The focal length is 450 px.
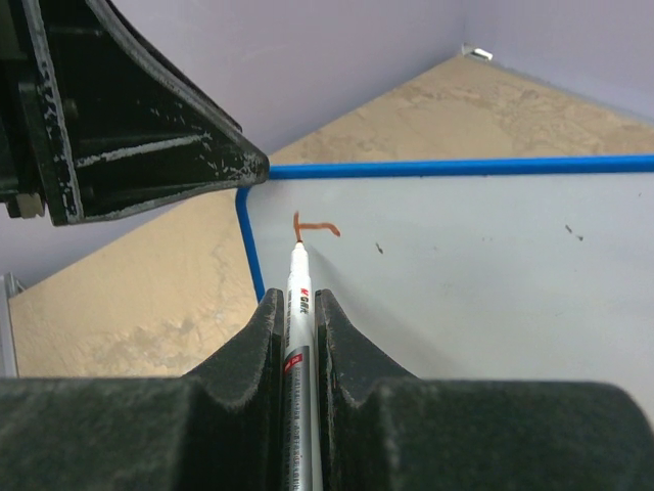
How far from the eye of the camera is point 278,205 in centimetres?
21.7

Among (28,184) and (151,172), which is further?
(151,172)

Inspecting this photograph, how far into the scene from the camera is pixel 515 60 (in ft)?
2.168

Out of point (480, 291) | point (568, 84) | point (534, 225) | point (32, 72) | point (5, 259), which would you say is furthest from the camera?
point (568, 84)

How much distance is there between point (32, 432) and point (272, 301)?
0.111 meters

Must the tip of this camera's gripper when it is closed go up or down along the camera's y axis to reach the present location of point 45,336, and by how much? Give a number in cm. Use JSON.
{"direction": "down", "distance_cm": 6.7}

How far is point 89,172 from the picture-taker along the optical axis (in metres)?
0.150

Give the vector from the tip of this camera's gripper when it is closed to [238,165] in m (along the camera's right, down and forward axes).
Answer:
(-0.027, -0.061, 0.035)

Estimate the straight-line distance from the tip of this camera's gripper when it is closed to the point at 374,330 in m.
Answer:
0.100

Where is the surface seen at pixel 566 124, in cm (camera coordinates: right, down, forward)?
(28.2, -14.3, 53.5)

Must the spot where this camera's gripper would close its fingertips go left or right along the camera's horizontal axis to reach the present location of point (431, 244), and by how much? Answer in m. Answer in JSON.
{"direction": "right", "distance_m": 0.057}

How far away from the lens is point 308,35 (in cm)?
56.1

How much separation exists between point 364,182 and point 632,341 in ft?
0.455

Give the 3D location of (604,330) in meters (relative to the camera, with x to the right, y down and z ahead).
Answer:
(0.124, 0.038, 0.203)

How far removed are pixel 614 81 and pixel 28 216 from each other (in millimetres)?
641

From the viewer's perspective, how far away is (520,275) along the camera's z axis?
0.660ft

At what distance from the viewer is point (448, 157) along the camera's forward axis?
1.743 ft

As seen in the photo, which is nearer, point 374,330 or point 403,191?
point 403,191

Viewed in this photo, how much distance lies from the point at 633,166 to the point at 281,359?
5.80 inches

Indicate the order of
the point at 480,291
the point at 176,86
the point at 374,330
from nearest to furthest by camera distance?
the point at 176,86 → the point at 480,291 → the point at 374,330

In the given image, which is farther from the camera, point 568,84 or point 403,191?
point 568,84

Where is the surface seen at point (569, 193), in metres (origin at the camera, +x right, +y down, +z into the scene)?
(0.095, -0.020, 0.178)

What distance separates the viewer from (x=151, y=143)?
0.158 meters

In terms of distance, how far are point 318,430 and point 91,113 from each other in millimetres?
121

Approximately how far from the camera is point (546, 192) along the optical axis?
0.180 metres

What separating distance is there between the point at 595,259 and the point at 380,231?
0.090 m

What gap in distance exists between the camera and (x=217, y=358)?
10.4 cm
